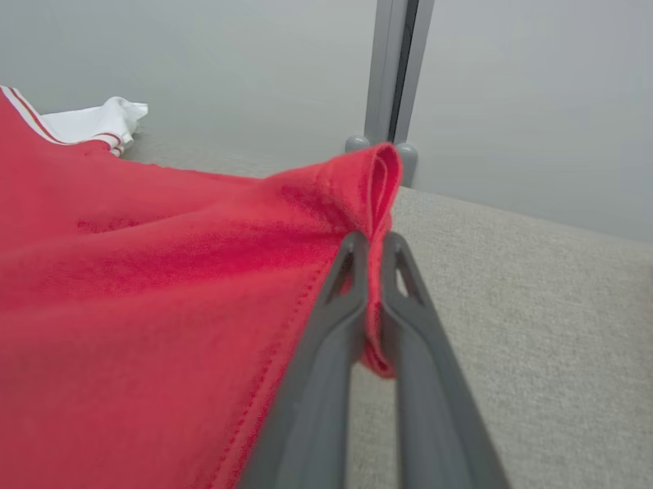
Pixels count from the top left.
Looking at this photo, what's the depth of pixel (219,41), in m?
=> Depth: 0.548 m.
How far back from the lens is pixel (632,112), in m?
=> Roughly 0.418 m.
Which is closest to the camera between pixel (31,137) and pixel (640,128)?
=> Pixel (31,137) sits closer.
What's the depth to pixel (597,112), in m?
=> Depth: 0.433 m.
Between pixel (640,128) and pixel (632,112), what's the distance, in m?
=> The distance is about 0.023 m.
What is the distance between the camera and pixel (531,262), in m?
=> I'd say 0.241 m.
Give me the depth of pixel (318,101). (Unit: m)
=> Its depth is about 0.552 m.
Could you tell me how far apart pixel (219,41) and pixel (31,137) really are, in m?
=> Straight line: 0.336 m.
